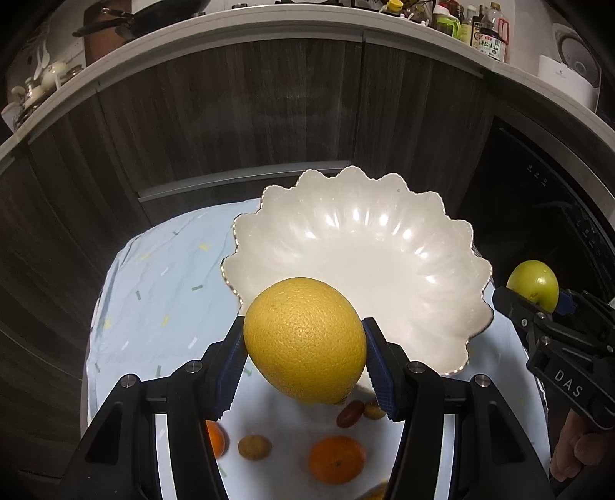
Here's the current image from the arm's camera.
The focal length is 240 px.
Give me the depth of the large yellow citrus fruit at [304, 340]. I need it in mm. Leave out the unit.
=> 83
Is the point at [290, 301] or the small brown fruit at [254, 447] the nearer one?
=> point at [290, 301]
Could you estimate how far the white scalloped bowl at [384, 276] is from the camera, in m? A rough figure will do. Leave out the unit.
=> 0.27
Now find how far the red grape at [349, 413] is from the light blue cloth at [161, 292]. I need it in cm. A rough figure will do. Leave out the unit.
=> 25
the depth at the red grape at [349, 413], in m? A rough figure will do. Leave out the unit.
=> 0.18
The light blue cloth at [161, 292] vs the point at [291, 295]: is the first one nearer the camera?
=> nope
